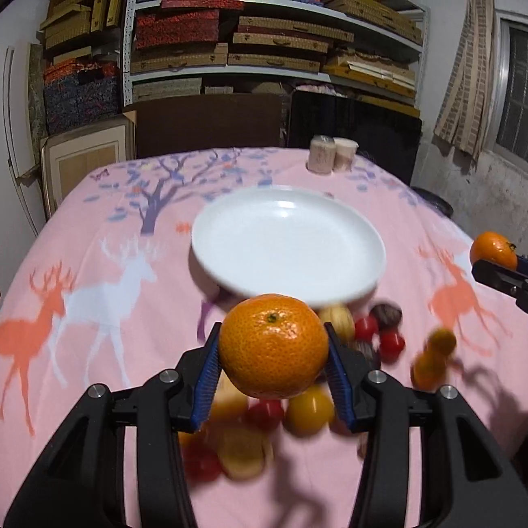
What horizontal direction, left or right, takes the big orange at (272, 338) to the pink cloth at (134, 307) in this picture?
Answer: left
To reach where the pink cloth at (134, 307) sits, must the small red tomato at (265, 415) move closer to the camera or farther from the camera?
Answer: farther
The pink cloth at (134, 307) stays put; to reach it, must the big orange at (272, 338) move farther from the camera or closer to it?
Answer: farther
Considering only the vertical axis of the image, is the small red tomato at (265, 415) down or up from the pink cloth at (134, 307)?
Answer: down
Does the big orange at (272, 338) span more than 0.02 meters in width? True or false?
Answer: true
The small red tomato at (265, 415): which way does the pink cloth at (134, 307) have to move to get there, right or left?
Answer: right
